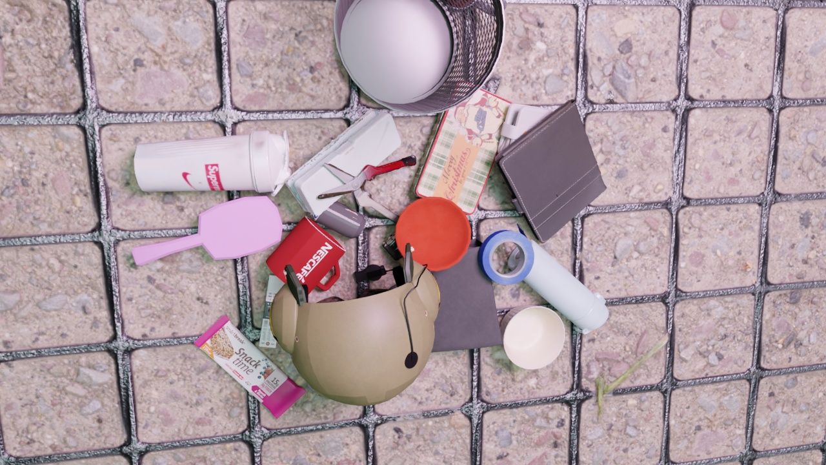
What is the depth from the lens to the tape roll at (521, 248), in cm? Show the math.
Opposite edges: (478, 257), (534, 257)
Actual span parallel to the image plane ≈ 9.4 cm
Span in the image = 534 - 478 = 56 px
Focal length ≈ 590 px
Depth = focal length * actual span / span in the image = 590 * 9.4 / 56 = 99.0 cm
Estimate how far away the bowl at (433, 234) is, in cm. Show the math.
Opposite edges: (394, 234), (471, 234)
Actual span parallel to the image plane ≈ 12.6 cm
Span in the image = 471 - 394 = 77 px
Depth = focal length * actual span / span in the image = 590 * 12.6 / 77 = 96.5 cm
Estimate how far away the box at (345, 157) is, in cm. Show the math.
Opposite edges: (297, 201), (393, 119)
Actual span parallel to the image plane ≈ 19.9 cm
Span in the image = sqrt((393 - 297)^2 + (201 - 119)^2) = 126 px
Depth = focal length * actual span / span in the image = 590 * 19.9 / 126 = 93.2 cm
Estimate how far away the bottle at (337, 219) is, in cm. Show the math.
Opposite edges: (322, 212), (362, 231)
Actual span parallel to the image plane ≈ 7.3 cm
Span in the image = sqrt((362 - 322)^2 + (231 - 212)^2) = 44 px
Depth = focal length * actual span / span in the image = 590 * 7.3 / 44 = 97.9 cm
